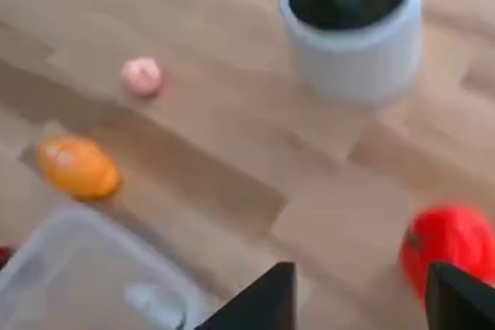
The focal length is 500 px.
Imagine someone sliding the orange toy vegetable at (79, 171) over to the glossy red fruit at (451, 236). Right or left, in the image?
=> Right
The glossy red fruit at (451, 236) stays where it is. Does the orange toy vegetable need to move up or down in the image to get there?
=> Down
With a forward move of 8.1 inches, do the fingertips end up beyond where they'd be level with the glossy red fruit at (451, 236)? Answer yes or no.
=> Yes
